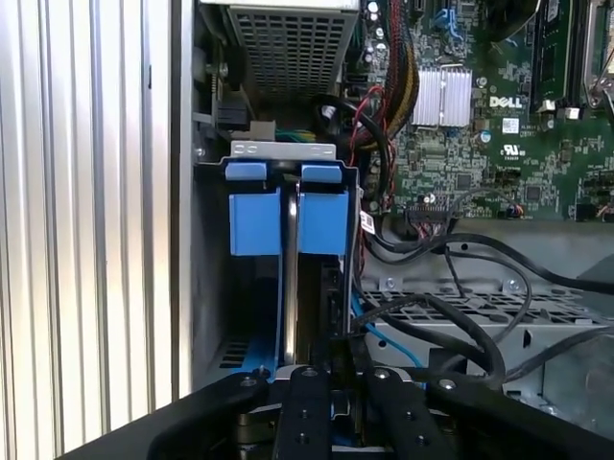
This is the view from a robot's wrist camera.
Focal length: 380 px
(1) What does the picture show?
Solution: A black robot gripper reaches into an open computer case with a green circuit board, cables, a metal mesh box and a bracket with blue parts.
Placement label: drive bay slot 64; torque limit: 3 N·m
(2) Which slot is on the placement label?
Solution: The label gives drive bay slot 64.
(3) distance camera the spot at 322,98
I need it in mm. Roughly is fine.
Solution: 236 millimetres
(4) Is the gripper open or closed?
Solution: It looks closed.
(5) Tell me the distance from the camera to the green motherboard at 480,126. I need it in mm. Roughly is fine.
Solution: 296 millimetres
(6) Depth-wise, which is further back, the spot at 579,266 or the spot at 190,103?
Solution: The spot at 579,266
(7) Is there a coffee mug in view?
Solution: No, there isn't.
